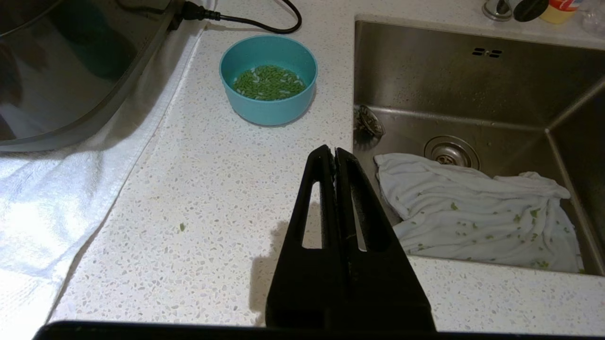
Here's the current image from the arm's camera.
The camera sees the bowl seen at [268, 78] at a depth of 0.38 meters.
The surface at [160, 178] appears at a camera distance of 0.31 meters.
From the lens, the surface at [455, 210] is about 0.52 meters away.
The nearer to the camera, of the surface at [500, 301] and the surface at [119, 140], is the surface at [500, 301].
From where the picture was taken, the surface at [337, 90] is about 0.38 meters away.
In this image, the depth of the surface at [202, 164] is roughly 0.32 meters.
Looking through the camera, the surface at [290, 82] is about 0.37 meters away.
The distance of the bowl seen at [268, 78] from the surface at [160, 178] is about 0.17 meters.
